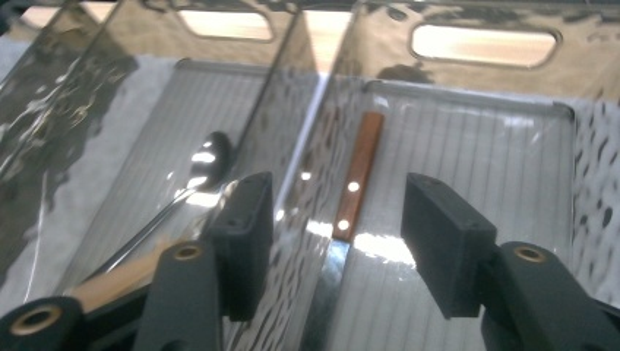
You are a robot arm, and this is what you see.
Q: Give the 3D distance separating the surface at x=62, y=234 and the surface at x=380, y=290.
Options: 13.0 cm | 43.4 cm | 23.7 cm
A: 23.7 cm
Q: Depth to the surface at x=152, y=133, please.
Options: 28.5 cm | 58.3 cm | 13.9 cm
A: 28.5 cm
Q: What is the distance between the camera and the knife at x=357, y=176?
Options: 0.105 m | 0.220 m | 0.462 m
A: 0.220 m
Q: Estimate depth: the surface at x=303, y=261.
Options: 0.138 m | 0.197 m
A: 0.197 m
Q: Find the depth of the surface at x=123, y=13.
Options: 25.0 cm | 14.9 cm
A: 25.0 cm
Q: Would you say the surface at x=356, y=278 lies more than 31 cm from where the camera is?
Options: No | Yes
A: No
